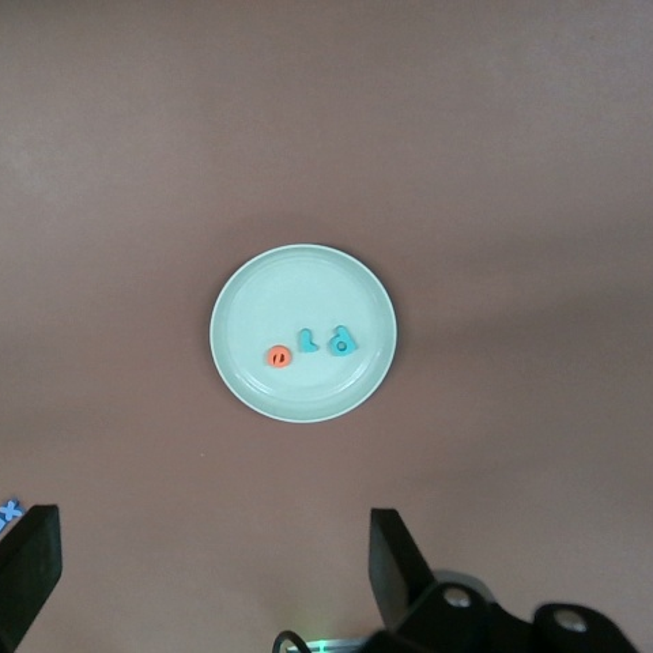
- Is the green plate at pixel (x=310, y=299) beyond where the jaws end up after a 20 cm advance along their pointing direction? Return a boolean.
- True
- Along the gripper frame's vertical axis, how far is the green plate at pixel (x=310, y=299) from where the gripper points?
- Up by 4.3 cm
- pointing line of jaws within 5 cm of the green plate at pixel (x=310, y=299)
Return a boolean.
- False
